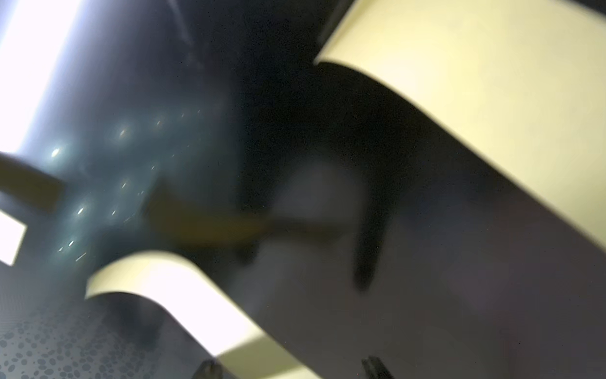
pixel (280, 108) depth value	6.1 centimetres
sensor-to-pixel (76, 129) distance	6.6 centimetres
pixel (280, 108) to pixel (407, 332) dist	7.7 centimetres
